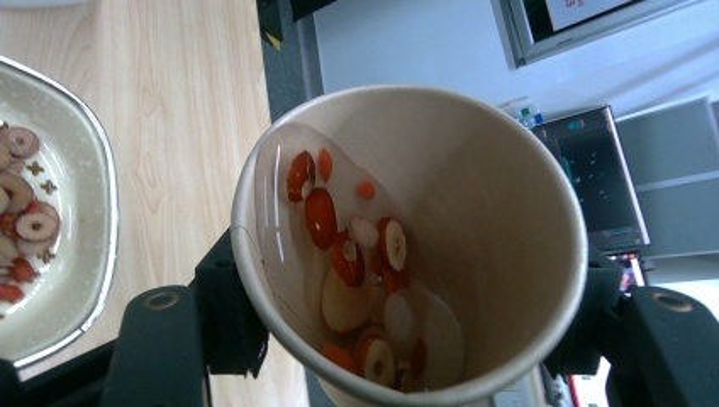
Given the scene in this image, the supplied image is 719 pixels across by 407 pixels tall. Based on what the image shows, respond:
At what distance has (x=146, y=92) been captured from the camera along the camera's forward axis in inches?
14.72

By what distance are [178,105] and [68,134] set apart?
223 mm

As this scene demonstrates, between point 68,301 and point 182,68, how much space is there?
31.8 centimetres

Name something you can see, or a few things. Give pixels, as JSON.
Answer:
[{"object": "paper cup", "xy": [407, 246]}]

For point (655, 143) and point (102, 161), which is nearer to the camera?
point (102, 161)

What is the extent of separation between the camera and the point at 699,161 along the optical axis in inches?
63.70

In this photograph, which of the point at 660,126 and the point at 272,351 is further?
the point at 660,126

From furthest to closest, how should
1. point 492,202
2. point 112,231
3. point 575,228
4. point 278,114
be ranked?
point 278,114 > point 112,231 > point 492,202 > point 575,228

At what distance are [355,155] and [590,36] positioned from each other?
145.7cm

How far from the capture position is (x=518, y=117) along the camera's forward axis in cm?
145.8

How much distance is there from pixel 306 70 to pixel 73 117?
172.7 centimetres

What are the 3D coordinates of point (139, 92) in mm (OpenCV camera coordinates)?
(-219, -113, 368)

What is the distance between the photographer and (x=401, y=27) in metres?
1.569

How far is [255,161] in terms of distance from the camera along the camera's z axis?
8.1 cm

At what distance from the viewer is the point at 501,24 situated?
1.364m

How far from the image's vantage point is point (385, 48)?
1.606 metres

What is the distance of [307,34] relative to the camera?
181.8 centimetres

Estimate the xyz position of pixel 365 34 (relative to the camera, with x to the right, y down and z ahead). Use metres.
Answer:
(0.035, -0.767, 1.657)
